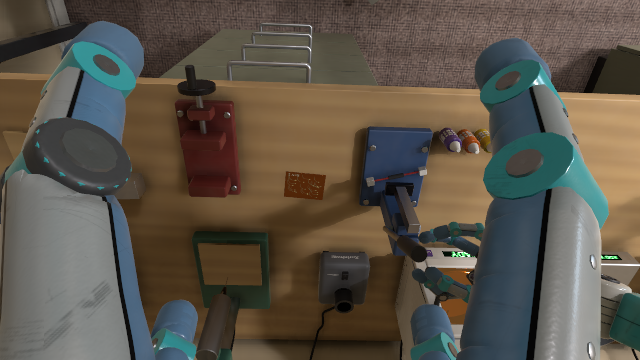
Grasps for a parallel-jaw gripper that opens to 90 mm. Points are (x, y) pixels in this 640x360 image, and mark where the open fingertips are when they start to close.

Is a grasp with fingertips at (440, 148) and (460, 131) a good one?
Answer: Yes

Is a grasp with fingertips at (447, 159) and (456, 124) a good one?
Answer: Yes

